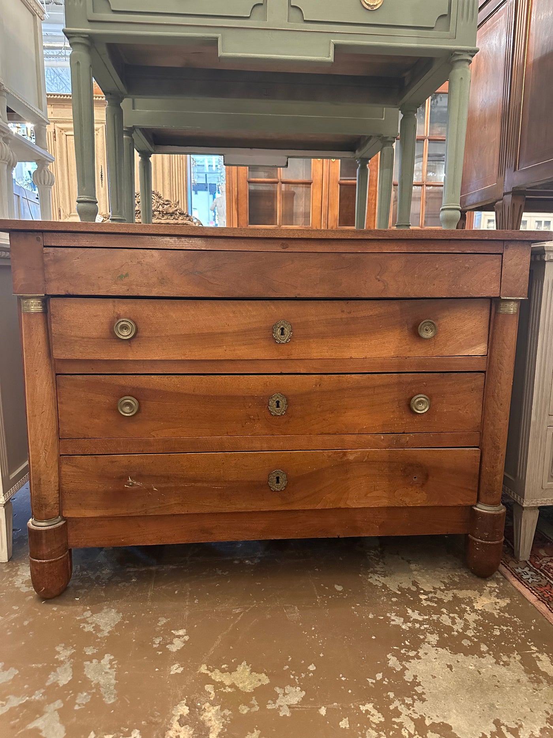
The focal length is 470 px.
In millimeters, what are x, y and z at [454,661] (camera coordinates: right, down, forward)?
(392, 644, 1031)

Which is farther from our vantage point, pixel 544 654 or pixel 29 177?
pixel 29 177

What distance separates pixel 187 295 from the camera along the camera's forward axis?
1.12 meters

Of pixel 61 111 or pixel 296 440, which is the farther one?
pixel 61 111

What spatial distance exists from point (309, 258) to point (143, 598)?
97 centimetres

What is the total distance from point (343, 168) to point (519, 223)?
6.17 ft

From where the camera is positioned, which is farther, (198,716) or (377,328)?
(377,328)

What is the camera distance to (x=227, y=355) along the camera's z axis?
3.80ft

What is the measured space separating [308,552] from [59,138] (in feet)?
13.8

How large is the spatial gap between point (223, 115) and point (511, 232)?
112 centimetres

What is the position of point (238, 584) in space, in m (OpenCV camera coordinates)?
(-0.10, 0.59, 1.28)

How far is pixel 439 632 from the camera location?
1.12 m

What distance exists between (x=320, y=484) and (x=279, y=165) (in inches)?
60.5

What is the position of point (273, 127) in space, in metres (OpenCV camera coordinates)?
(-0.01, -0.89, 1.73)

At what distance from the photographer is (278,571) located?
4.42 ft

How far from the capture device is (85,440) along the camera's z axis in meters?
1.17

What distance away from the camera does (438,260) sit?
1.17m

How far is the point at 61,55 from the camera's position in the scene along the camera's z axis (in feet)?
15.2

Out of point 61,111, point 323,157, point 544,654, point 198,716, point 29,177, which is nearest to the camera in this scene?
point 198,716

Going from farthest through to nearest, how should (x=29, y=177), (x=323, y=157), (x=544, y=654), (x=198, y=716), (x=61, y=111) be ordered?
1. (x=29, y=177)
2. (x=61, y=111)
3. (x=323, y=157)
4. (x=544, y=654)
5. (x=198, y=716)

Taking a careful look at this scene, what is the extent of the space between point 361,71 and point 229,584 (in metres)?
1.59

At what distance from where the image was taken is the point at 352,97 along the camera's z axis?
159 cm

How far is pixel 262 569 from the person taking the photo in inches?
53.5
